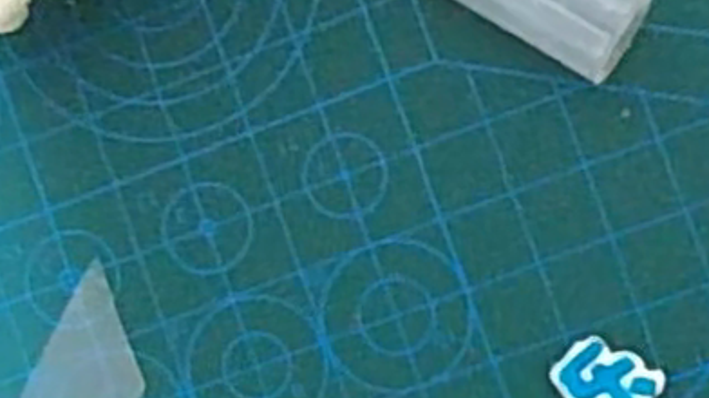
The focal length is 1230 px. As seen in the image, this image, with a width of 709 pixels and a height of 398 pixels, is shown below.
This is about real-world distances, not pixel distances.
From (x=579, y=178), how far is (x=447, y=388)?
33mm

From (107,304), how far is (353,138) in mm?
40

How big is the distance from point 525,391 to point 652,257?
0.079 ft

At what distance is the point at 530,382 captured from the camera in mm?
161

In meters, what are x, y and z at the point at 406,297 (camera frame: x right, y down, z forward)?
(0.007, 0.013, 0.164)

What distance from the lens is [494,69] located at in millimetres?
164

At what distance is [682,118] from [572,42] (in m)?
0.019

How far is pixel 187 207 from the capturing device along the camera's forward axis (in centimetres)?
16.8

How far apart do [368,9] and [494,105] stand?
21 mm

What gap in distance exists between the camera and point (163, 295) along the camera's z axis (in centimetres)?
16.7

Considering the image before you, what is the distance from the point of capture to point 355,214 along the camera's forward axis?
16.5cm

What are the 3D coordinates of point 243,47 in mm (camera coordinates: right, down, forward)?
(-15, -20, 169)

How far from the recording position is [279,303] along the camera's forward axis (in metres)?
0.166

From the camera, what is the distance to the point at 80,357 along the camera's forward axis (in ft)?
0.547

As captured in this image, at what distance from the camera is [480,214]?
0.164 m

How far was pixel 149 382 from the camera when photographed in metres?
0.166

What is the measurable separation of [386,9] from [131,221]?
1.77 inches

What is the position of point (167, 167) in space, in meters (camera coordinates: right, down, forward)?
(-0.026, -0.004, 0.169)
